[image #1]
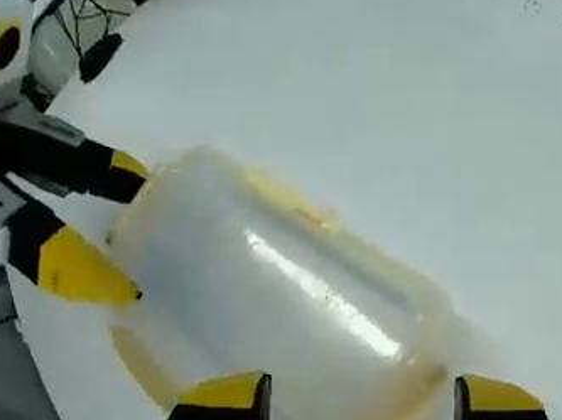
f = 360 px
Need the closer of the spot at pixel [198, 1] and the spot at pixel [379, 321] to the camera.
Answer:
The spot at pixel [379, 321] is the nearer one.
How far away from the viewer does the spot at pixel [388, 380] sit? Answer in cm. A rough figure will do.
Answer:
Estimated at 18 centimetres.
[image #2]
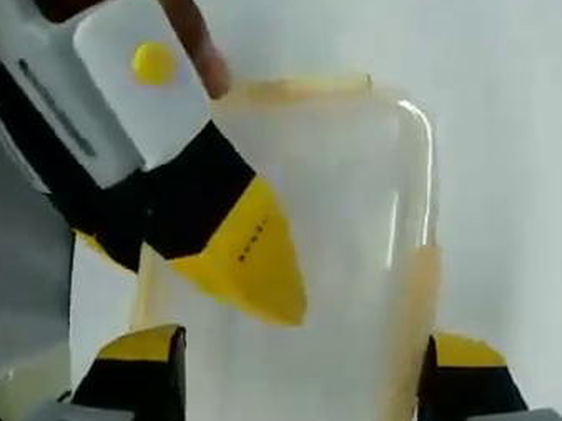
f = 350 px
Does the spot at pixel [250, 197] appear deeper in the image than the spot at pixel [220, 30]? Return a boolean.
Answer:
false
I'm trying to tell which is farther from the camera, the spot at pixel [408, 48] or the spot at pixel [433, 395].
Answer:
I'd go with the spot at pixel [408, 48].
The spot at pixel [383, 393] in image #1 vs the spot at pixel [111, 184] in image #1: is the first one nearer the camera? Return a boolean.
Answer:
true
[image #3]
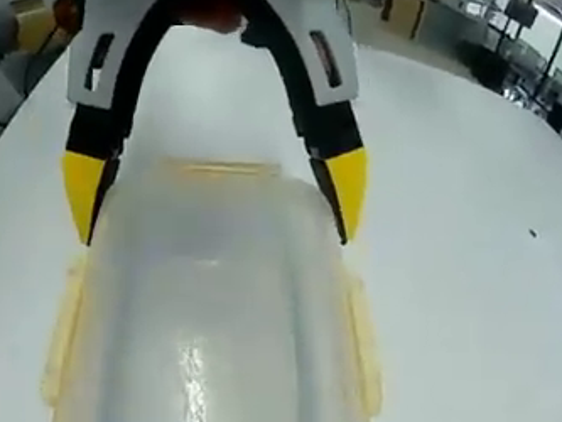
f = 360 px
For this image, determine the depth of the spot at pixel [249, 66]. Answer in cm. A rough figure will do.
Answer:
47 centimetres.
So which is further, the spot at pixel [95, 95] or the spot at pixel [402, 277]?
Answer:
The spot at pixel [402, 277] is the more distant one.
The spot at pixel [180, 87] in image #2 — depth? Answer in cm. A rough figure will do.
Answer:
Roughly 6 centimetres.
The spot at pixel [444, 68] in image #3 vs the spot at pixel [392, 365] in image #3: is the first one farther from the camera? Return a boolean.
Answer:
true
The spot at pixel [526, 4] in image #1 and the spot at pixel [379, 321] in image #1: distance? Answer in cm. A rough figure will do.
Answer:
I get 34 centimetres.
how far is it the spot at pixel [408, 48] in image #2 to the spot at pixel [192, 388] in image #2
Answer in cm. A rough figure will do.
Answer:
roughly 26 centimetres
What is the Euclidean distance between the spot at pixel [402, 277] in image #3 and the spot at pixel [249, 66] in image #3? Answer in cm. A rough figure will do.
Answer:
35 centimetres
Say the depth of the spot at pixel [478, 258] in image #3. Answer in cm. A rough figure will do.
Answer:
I'd estimate 29 centimetres.
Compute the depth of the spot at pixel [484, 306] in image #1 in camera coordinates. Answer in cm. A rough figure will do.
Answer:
Roughly 17 centimetres from the viewpoint.
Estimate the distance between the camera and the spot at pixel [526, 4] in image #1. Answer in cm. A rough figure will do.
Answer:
Its depth is about 25 centimetres.
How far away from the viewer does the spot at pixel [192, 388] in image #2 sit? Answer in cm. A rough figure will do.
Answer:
The spot at pixel [192, 388] in image #2 sits about 20 centimetres away.
